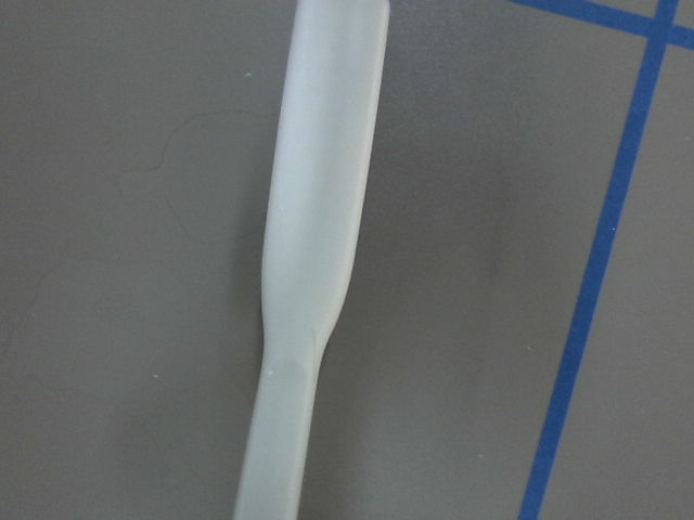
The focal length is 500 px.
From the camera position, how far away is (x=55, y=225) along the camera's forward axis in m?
0.260

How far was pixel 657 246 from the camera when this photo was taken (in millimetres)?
259

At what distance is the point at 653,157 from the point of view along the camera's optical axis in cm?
25.7

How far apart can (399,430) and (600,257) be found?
0.138 m

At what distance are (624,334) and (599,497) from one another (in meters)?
0.088

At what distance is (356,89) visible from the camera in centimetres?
20.3

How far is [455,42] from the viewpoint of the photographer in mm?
256

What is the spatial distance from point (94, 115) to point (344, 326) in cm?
16.9

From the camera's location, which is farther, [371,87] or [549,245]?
[549,245]

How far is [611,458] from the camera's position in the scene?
264 millimetres

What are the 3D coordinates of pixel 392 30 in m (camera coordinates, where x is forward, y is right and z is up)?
(0.256, 0.022, 0.116)

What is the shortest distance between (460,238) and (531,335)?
63 millimetres

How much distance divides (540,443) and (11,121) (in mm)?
323

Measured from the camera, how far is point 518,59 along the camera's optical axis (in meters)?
0.256

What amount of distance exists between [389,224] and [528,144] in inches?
3.23

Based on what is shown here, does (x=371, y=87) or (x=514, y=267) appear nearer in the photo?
(x=371, y=87)

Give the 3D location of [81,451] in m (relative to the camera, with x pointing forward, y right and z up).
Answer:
(0.265, -0.141, -0.102)

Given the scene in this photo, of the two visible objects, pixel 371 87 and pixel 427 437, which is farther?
pixel 427 437

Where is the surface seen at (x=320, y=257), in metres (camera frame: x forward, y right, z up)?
(0.204, -0.011, 0.000)

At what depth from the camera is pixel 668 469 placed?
0.264 m

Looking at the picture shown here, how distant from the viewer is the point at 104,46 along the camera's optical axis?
0.256 meters
